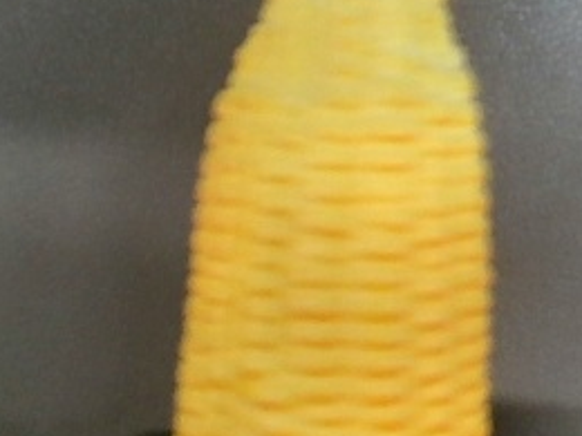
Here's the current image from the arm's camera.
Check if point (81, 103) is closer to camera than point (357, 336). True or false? false
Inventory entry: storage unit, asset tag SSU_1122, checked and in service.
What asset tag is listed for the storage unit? The storage unit's asset tag is SSU_1122.
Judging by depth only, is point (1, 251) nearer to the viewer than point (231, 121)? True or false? false
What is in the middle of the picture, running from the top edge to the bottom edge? It is a yellow, ridged object that narrows toward the top and looks like an ear of corn.
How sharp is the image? Blurry, with soft edges.
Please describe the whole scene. A yellow object with rows of darker, orange-toned ridges fills the middle of the view and tapers toward the top. Behind it is a plain dark grey surface, with darker patches near the bottom corners.
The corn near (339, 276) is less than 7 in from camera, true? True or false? true
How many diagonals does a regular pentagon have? Five diagonals
